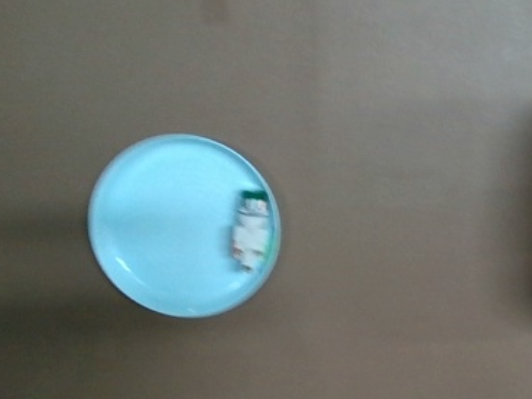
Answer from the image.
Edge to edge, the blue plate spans 19.1 cm.
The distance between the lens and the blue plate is 57.1 cm.
